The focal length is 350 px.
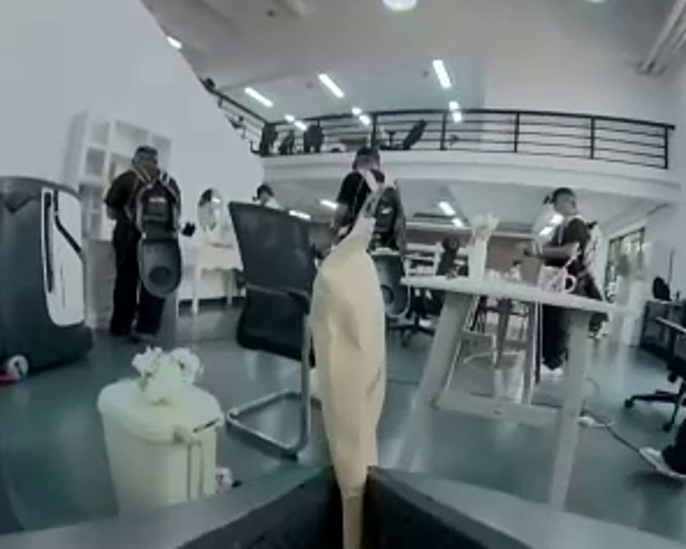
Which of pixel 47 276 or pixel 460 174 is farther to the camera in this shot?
pixel 460 174

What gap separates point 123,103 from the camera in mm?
3204

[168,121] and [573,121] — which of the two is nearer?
[168,121]

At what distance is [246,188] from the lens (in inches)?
211.30

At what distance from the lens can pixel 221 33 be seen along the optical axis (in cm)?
691.6

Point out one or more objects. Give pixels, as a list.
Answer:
- toothbrush [346, 353]

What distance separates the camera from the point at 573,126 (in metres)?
4.719

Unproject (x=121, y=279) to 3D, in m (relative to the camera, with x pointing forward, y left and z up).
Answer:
(2.679, 1.848, -0.015)

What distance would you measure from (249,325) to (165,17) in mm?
7374

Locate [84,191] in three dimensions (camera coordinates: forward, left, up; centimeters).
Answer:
(282.5, 237.5, 79.9)

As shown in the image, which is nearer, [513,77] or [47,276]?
[47,276]

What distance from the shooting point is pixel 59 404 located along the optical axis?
1381 millimetres

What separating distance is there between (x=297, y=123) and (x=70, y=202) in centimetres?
615.5

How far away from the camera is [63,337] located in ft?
6.032

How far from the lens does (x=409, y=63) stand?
5.632 m

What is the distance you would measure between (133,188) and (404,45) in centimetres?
537.2

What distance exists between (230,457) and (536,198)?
5.931 m

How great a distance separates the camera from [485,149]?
539.9 cm
